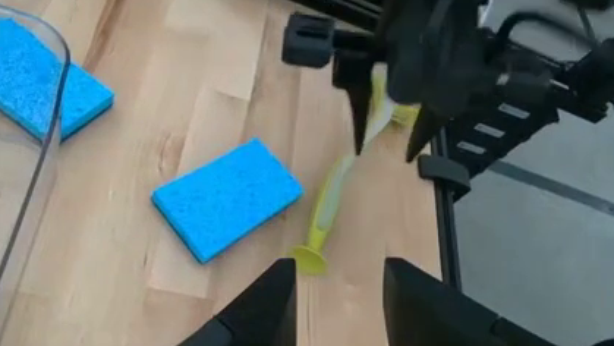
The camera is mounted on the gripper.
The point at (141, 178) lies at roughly 0.353 m from the camera.
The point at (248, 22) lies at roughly 0.490 m from the camera.
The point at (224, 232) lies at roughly 0.340 m from the camera.
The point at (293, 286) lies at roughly 0.091 m from the camera.
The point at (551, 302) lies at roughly 1.629 m from the camera.
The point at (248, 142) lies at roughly 0.391 m from the camera.
